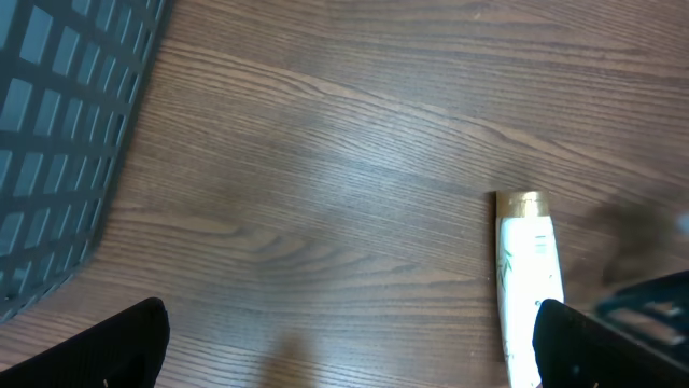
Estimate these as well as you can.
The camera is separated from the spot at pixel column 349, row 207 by 35.3 cm.
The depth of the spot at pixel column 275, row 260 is 34.9 cm.
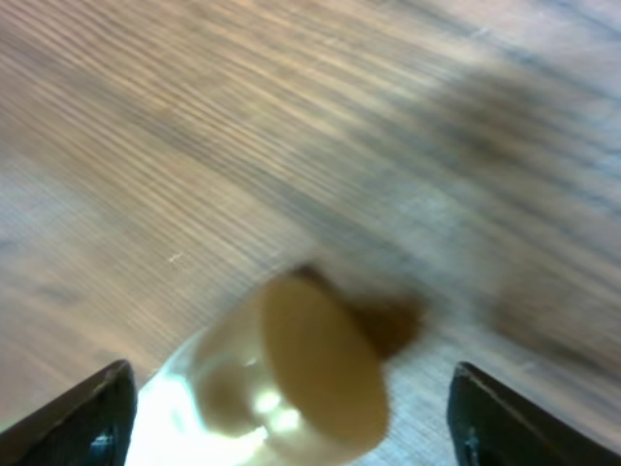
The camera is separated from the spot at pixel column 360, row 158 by 12.0 cm.
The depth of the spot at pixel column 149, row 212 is 15.4 cm.
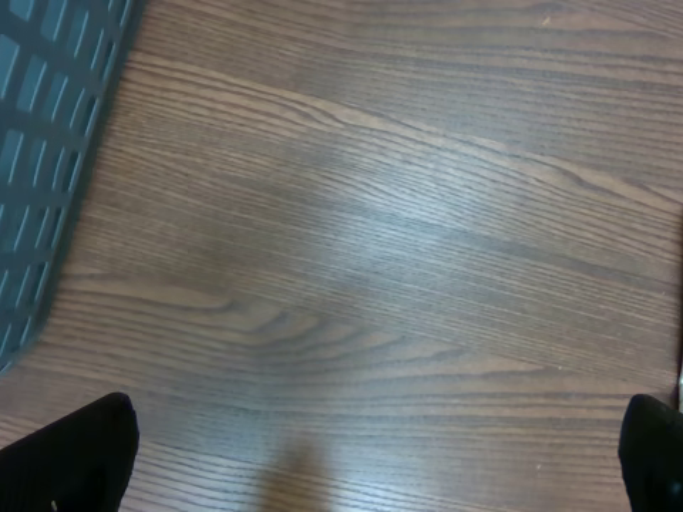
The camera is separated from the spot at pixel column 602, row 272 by 35.6 cm.
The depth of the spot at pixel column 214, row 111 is 34.4 cm.
